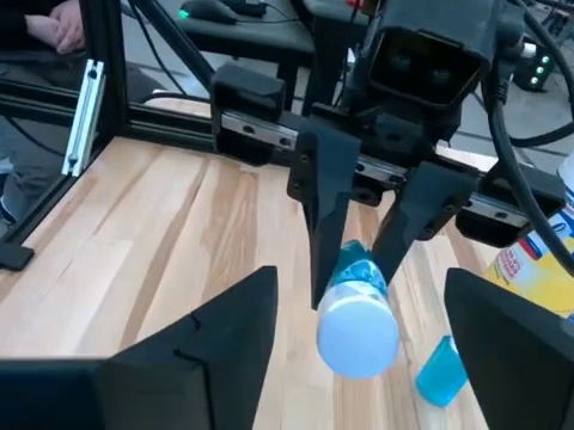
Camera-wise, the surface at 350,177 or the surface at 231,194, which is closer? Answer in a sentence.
Of the surface at 231,194 and the surface at 350,177, the one nearer the lens is the surface at 350,177.

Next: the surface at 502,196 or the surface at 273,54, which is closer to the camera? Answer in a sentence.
Checking the surface at 502,196 against the surface at 273,54, the one with less depth is the surface at 502,196.

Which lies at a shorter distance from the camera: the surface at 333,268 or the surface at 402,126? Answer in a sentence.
Of the surface at 333,268 and the surface at 402,126, the shallower in depth is the surface at 333,268.

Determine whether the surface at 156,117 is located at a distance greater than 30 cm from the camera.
yes

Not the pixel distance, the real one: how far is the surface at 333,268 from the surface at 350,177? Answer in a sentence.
distance from the surface at 333,268 to the surface at 350,177 is roughly 4.4 cm

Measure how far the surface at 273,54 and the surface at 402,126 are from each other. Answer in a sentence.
A straight line from the surface at 273,54 to the surface at 402,126 would be 79.7 cm long.

